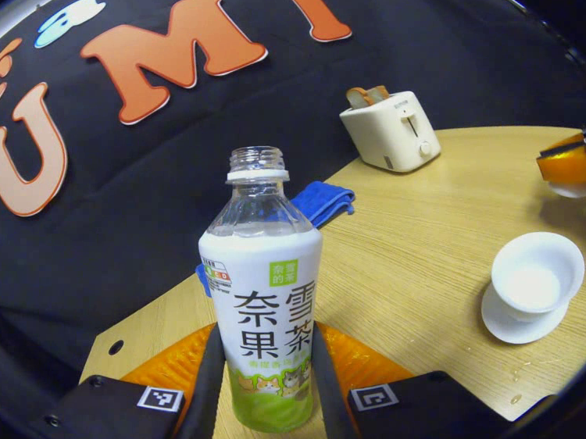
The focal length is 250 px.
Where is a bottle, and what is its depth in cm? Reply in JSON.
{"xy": [262, 240], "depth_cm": 10.0}
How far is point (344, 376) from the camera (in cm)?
8.1
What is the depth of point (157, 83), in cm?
41.2
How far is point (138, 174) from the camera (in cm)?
45.6
